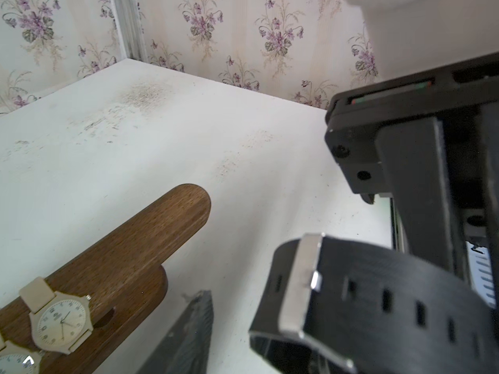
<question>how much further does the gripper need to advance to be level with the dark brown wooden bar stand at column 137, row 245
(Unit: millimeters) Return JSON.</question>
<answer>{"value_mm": 120}</answer>
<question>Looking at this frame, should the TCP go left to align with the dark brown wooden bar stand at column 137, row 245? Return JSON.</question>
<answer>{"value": true}</answer>
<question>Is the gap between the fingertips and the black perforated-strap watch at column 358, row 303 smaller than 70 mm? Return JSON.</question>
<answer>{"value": true}</answer>
